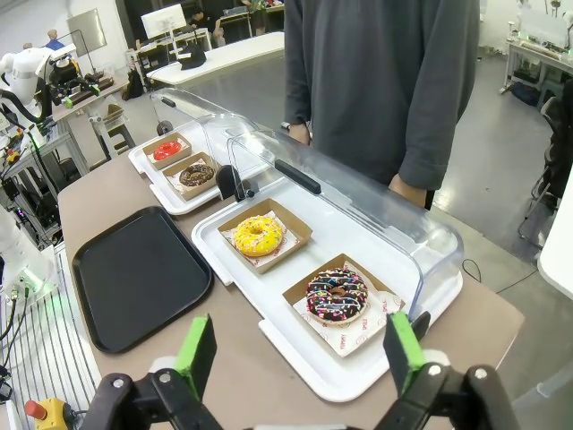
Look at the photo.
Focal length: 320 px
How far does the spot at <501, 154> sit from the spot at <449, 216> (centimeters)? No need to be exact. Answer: 94
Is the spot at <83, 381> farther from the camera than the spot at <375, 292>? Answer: Yes
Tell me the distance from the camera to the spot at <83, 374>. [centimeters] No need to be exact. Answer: 58
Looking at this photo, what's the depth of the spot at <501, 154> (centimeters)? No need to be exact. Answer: 206
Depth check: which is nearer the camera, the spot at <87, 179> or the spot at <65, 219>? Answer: spot at <65, 219>
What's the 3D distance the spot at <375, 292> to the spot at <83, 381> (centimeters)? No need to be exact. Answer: 66
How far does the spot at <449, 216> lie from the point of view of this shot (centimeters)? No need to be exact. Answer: 169
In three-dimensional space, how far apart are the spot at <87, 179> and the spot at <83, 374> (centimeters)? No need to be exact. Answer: 64
